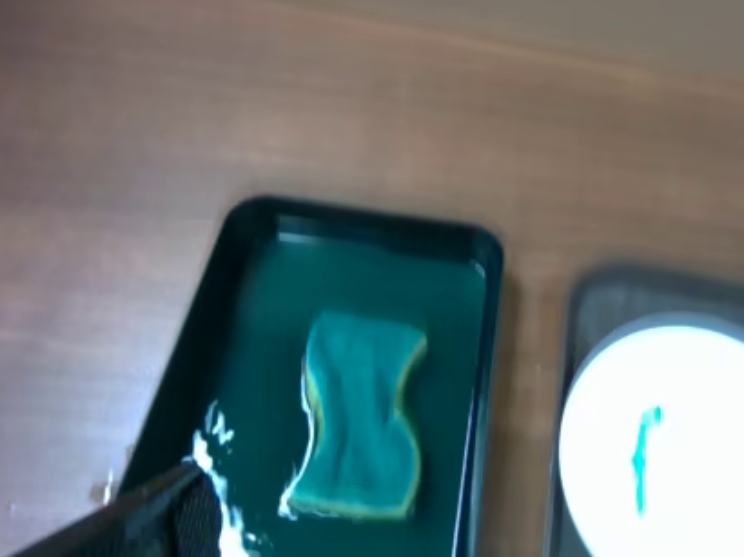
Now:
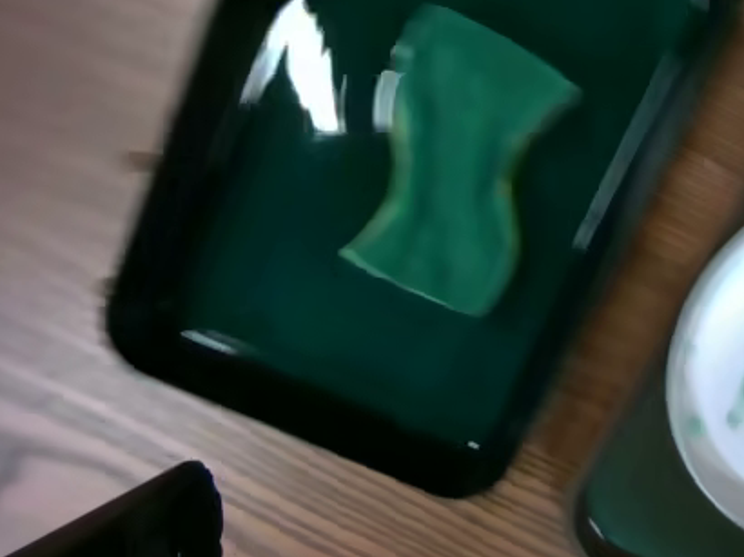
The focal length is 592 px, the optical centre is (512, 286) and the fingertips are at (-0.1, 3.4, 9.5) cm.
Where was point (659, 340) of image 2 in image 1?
[550, 492]
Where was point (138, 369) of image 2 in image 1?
out of view
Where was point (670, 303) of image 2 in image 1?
[547, 465]
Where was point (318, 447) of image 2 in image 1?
out of view
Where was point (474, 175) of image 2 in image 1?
[375, 408]
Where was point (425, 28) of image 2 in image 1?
[317, 324]
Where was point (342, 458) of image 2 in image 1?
out of view
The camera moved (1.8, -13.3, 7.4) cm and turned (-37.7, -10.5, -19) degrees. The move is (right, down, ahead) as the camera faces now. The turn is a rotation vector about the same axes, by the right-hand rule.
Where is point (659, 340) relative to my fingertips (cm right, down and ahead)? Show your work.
Same point in image 1: (550, 492)
Lens distortion: small
Without the rotation = (550, 492) rotated by (37.7, 10.5, 19) degrees = (658, 115)
Parallax in y = 115 - 340 = -225 px
Pixels from centre = 115 - 286 = -171 px
Depth = (focal length * move down - pixels from centre * move ahead) / parallax = (592 * (-13.3) - (-171) * 7.4) / (-225) = (-7873.6 - (-1265.4)) / (-225) = -6608.2 / (-225) = 29.4 cm
Right of the camera = (x - centre x) * depth / focal length = (659 - 512) * 29.4 / 592 = 7.3 cm
Down from the camera = (y - centre y) * depth / focal length = (340 - 286) * 29.4 / 592 = 2.7 cm
From the fingertips = (right, down, depth) - fingertips = (7.3, 2.7, 29.4) - (-0.1, 3.4, 9.5) = (7.4, -0.7, 19.9) cm
Between the fingers? no
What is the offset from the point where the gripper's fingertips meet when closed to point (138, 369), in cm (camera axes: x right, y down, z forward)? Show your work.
Same point in image 1: out of view, so can't triangulate
Depth by eye ≈ 27.3 cm
Right of the camera ≈ -17.5 cm
Down from the camera ≈ 3.9 cm
From the fingertips = (right, down, depth) - fingertips = (-17.5, 3.9, 27.3) - (-0.1, 3.4, 9.5) = (-17.4, 0.5, 17.8) cm
Between the fingers? no
